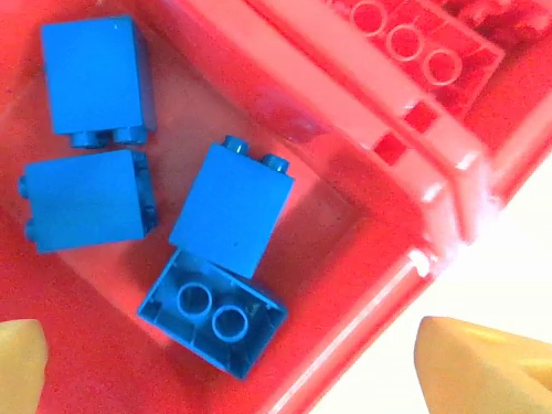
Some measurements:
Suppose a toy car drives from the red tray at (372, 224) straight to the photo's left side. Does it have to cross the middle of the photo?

Yes

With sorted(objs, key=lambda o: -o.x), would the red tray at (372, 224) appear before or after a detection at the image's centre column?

Before

